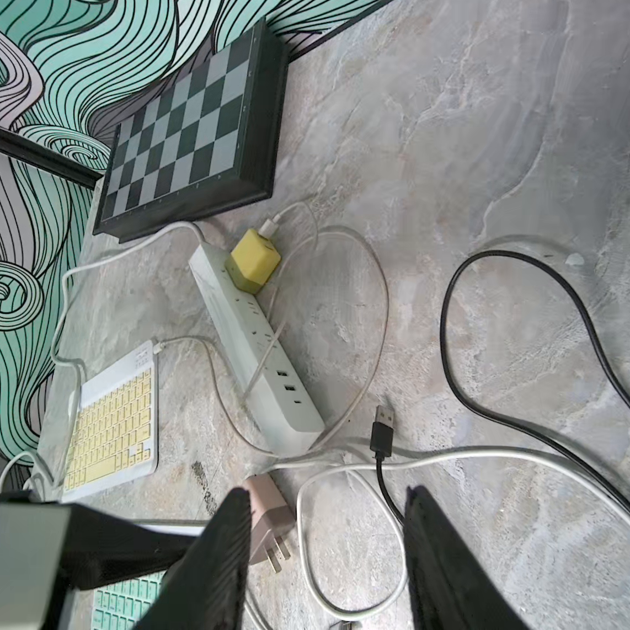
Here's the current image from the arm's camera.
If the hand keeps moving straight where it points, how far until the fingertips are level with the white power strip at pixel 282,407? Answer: Close to 0.141 metres.
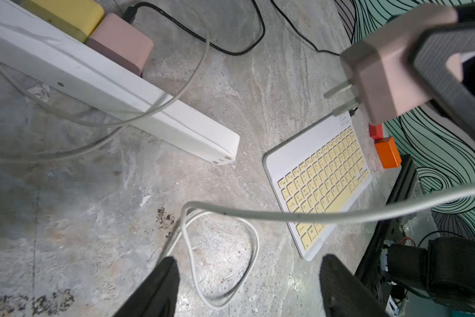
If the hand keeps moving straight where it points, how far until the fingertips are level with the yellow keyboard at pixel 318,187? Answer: Close to 0.202 metres.
